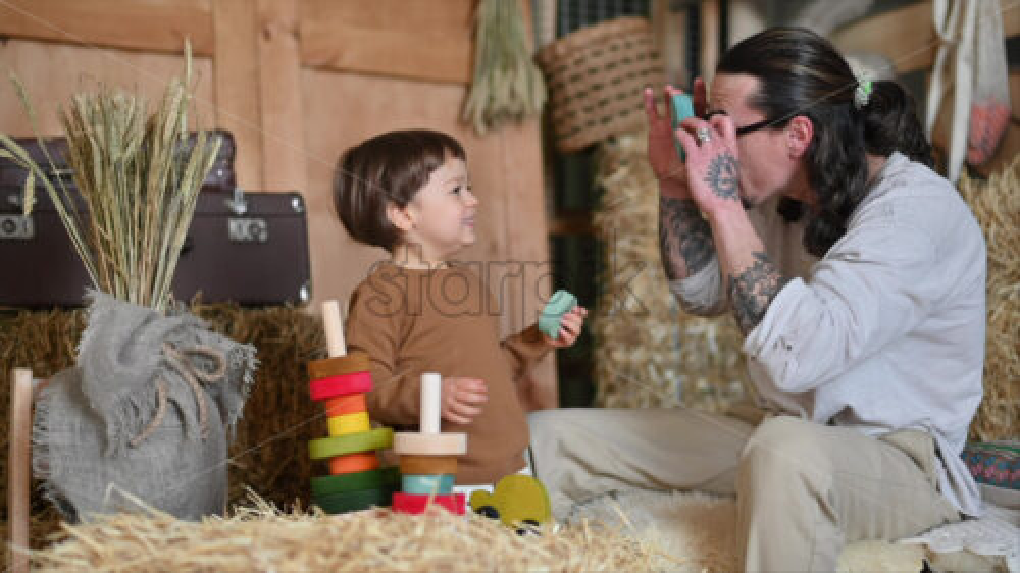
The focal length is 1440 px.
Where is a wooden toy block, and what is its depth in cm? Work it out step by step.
Position in the image: (355, 482)
Endpoints: (313, 486), (398, 476)
Size in the image = sqrt((398 - 313)**2 + (486 - 476)**2) = 86 px
True size ~ 10.7 cm
Distance = focal length * true size / size in the image = 1440 * 10.7 / 86 = 179.2 cm
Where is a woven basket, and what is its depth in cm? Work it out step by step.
Position in the image: (600, 80)
Endpoints: (557, 147), (641, 19)
Size in the image = sqrt((641 - 557)**2 + (147 - 19)**2) = 153 px
True size ~ 31.8 cm
Distance = focal length * true size / size in the image = 1440 * 31.8 / 153 = 299.3 cm
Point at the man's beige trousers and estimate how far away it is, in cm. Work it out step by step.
Position in the image: (751, 465)
Endpoints: (531, 437), (955, 510)
Size in the image = sqrt((955 - 531)**2 + (510 - 437)**2) = 430 px
True size ~ 55.0 cm
Distance = focal length * true size / size in the image = 1440 * 55.0 / 430 = 184.2 cm
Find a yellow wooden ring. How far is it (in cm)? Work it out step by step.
Position in the image: (351, 443)
Endpoints: (309, 451), (392, 437)
Size in the image = sqrt((392 - 309)**2 + (451 - 437)**2) = 84 px
True size ~ 10.5 cm
Distance = focal length * true size / size in the image = 1440 * 10.5 / 84 = 180.0 cm
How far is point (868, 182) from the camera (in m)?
2.018
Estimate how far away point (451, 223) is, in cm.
202.9
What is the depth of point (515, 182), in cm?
279.1
